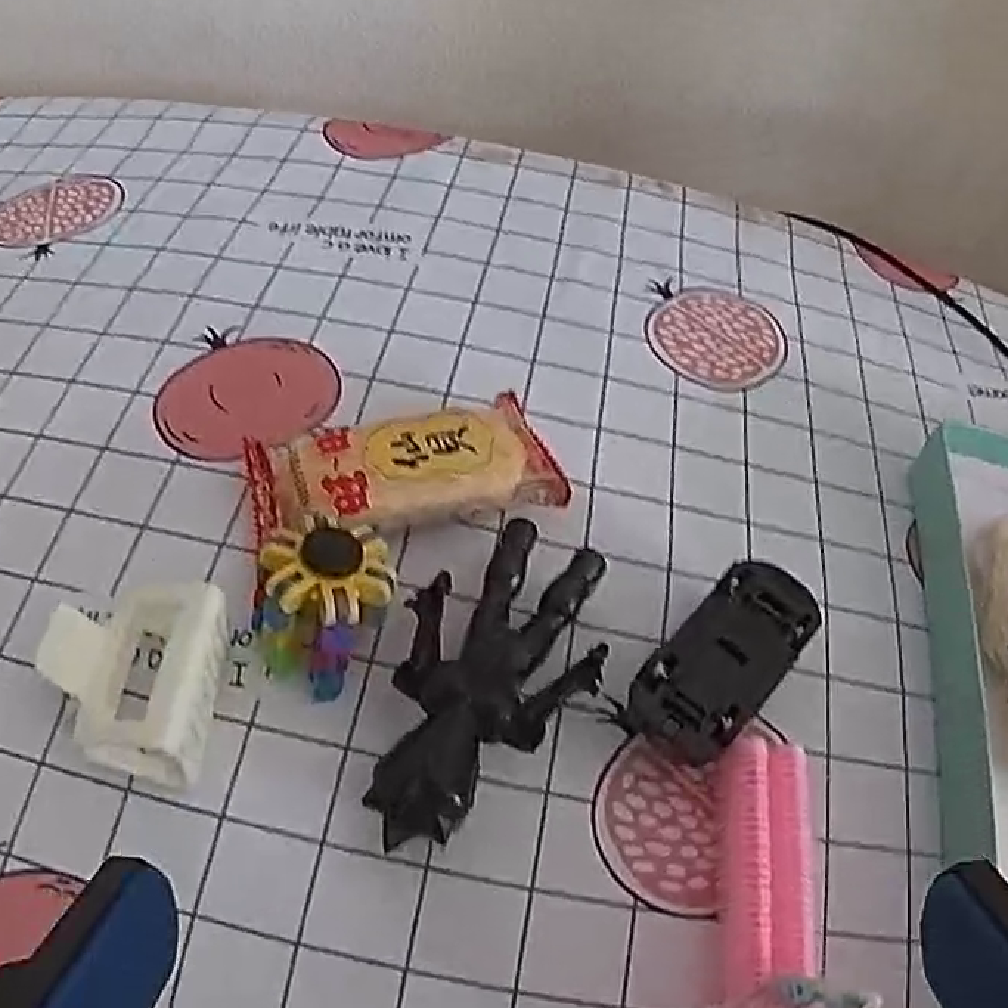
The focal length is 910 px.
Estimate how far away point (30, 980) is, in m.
0.08
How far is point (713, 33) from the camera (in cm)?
43.5
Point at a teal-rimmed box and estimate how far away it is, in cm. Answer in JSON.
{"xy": [955, 632], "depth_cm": 28.9}
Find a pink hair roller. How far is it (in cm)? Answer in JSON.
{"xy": [771, 868], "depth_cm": 23.4}
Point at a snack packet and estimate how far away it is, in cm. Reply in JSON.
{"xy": [409, 484], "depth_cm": 27.7}
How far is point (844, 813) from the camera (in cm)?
27.0
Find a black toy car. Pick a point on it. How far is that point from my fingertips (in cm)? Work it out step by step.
Where the fingertips would meet: pixel (540, 850), depth ~ 13.1 cm
Black toy car: pixel (726, 661), depth ~ 26.0 cm
Ahead = object depth - fingertip depth = 26.0 - 13.1 = 12.9 cm
Right of the fingertips ~ 5.4 cm
Down from the fingertips ~ -2.1 cm
Total distance = sqrt(ahead**2 + right**2 + down**2) = sqrt(12.9**2 + 5.4**2 + (-2.1)**2) = 14.1 cm
